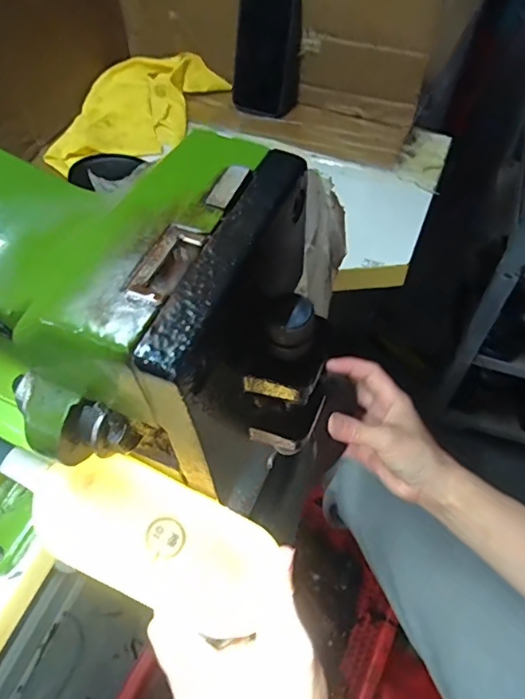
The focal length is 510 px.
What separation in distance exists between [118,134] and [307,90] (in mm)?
289

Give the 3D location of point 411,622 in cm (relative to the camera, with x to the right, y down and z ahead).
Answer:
(16.1, 29.6, 55.2)

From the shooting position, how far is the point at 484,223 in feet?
4.35

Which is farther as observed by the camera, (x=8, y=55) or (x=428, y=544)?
(x=8, y=55)

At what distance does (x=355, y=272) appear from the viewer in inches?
23.09

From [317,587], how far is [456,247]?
943 millimetres

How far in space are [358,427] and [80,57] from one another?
0.71m

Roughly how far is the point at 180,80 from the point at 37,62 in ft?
0.68

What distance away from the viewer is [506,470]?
121.2 cm

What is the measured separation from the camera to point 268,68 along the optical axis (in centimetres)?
73.8

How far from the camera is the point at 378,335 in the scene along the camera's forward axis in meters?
1.52

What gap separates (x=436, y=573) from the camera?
54.3cm

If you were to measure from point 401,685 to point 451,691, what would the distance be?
1.303 ft

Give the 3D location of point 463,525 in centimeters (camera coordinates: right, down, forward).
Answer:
(16.9, 14.8, 43.0)

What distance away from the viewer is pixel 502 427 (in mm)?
1154

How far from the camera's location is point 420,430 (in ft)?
1.44

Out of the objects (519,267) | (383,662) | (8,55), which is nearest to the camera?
(8,55)

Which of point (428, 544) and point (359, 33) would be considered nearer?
point (428, 544)

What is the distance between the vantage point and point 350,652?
958 mm

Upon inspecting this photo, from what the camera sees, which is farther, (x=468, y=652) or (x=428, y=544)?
(x=428, y=544)

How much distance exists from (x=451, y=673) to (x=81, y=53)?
934 millimetres

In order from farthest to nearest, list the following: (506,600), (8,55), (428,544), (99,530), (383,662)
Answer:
1. (383,662)
2. (8,55)
3. (428,544)
4. (506,600)
5. (99,530)

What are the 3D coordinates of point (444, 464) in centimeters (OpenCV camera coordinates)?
(15.5, 9.8, 43.3)
